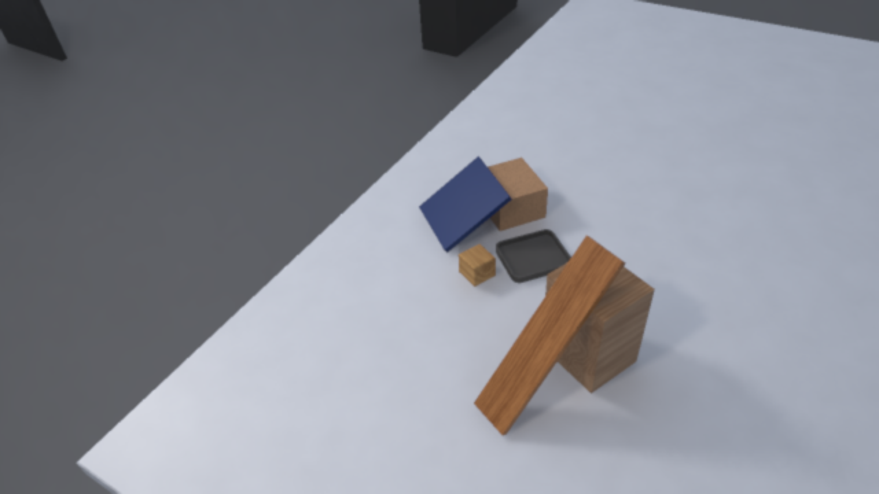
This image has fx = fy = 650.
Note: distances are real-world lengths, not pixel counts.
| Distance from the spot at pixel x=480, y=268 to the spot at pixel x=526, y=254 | 10.1cm |
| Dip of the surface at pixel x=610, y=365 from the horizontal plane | 90 degrees |
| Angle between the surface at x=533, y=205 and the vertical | 0 degrees |
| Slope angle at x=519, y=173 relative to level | 0 degrees |
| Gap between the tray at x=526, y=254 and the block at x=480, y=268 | 2.0cm |
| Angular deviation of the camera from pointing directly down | 47 degrees |
